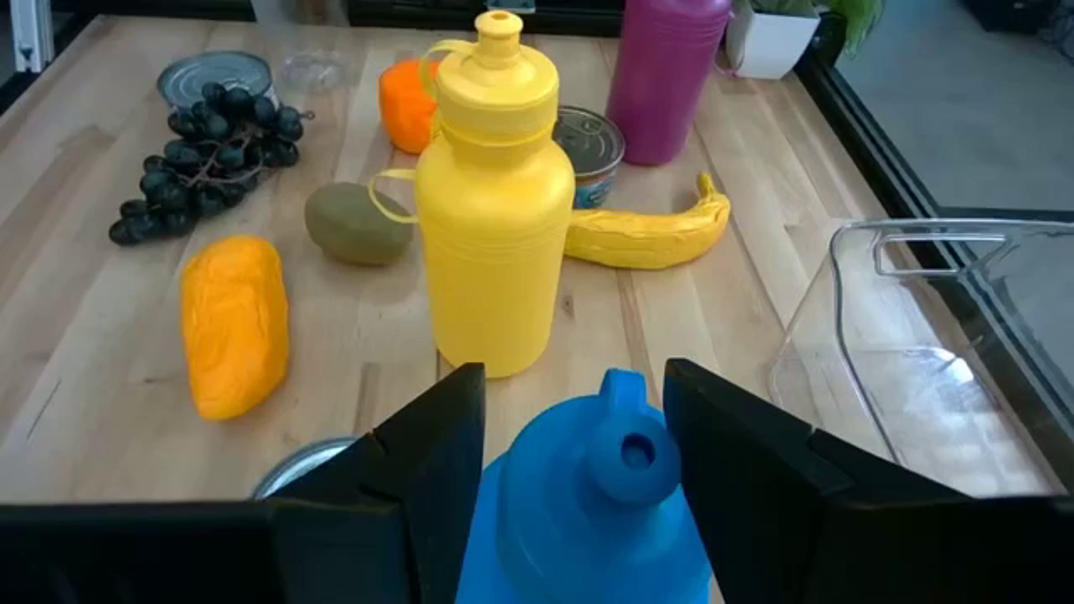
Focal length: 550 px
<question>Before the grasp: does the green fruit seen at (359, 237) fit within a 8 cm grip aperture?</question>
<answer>Yes</answer>
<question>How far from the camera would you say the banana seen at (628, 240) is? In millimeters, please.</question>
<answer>Estimated at 368 mm.</answer>
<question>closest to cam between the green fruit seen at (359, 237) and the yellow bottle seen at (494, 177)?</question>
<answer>The yellow bottle, I think.</answer>
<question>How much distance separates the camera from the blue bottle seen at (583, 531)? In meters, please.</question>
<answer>Around 0.107 m.</answer>
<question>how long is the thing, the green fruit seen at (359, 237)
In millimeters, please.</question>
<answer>Estimated 65 mm.</answer>
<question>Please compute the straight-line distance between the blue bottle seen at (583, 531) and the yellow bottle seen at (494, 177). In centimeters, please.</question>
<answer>I'd say 15.2 cm.</answer>
